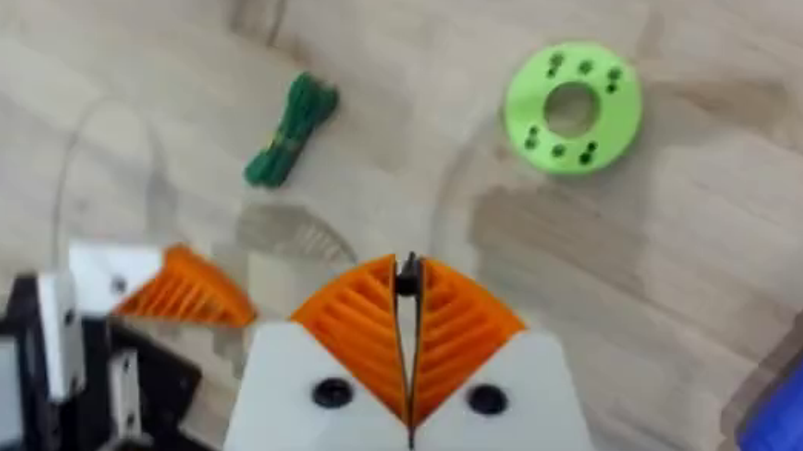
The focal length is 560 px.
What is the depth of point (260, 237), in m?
0.472
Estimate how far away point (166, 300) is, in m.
0.298
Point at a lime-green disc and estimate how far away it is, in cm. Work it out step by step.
Location: (571, 62)
Opposite edges: (503, 109), (640, 109)
Apparent size = 640 - 503 = 137 px
Actual size ~ 8.9 cm
Depth = focal length * actual size / apparent size = 560 * 8.9 / 137 = 36.4 cm
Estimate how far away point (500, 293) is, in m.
0.437
